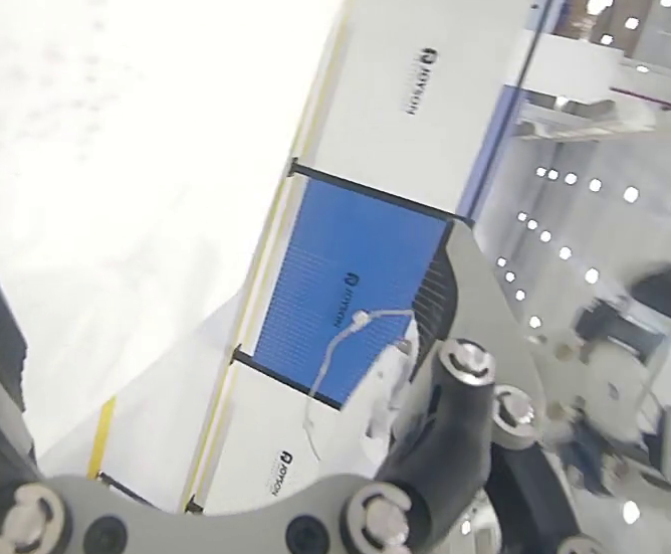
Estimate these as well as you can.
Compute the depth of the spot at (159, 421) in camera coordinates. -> I'd say 9.3 ft.
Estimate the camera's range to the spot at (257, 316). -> Maybe 12.5 ft.
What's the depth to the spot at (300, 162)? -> 11.0 ft.
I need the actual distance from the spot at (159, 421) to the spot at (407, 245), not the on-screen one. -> Just about 6.3 ft.
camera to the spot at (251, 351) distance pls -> The spot at (251, 351) sits about 12.8 ft away.
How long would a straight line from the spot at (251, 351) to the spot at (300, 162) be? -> 5.1 ft
